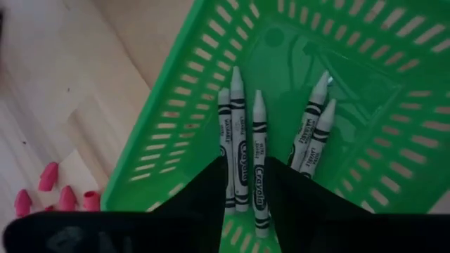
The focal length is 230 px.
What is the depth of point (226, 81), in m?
0.142
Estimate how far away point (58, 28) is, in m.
0.196
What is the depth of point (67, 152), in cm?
20.3
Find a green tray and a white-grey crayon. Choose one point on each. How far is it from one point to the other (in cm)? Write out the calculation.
Green tray: pixel (374, 41), depth ~ 12.1 cm
White-grey crayon: pixel (260, 122), depth ~ 13.9 cm
Difference in the image plane ~ 7.3 cm
Depth difference = 13.9 - 12.1 = 1.8 cm
Total distance = sqrt(difference in the image plane**2 + depth difference**2) = sqrt(7.3**2 + 1.8**2) = 7.5 cm
